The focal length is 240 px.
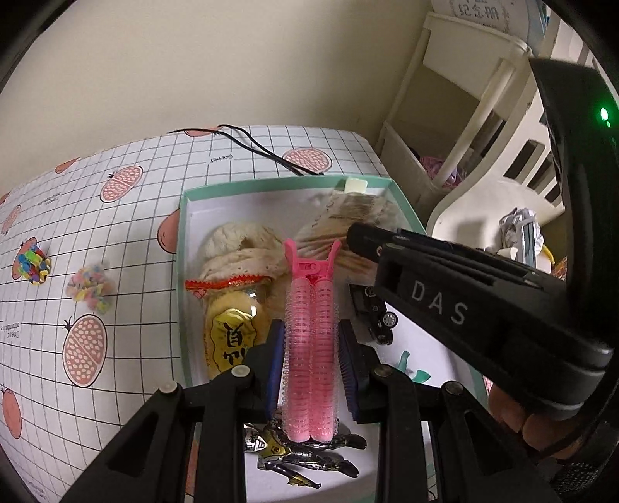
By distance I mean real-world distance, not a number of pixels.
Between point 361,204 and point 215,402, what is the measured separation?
0.15 metres

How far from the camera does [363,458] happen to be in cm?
13.8

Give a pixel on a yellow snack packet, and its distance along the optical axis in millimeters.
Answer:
(229, 336), 130 millimeters

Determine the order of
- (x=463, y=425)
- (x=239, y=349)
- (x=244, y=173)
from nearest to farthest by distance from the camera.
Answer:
(x=463, y=425) → (x=239, y=349) → (x=244, y=173)

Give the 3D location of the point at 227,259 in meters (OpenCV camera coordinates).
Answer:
(-0.054, -0.004, 0.154)

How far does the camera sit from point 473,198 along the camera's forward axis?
21.8 cm

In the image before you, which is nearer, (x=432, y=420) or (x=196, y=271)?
(x=432, y=420)

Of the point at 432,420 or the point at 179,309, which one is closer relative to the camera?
the point at 432,420

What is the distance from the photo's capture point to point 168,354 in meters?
0.15

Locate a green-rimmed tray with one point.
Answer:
(181, 247)

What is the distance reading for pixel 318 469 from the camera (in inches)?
4.49

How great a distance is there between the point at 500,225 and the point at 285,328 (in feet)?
1.28

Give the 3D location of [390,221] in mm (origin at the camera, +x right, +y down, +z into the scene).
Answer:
(57, -31, 157)

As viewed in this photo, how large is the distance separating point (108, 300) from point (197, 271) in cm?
9.7

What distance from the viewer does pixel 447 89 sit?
1.055 feet

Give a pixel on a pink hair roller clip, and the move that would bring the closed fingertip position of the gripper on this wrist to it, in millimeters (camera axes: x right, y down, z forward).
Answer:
[310,344], offset (1, 1, -25)

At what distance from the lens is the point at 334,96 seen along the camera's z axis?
0.36 m

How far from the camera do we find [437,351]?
0.631ft

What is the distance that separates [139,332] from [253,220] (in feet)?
0.49

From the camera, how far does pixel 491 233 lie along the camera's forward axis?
296mm
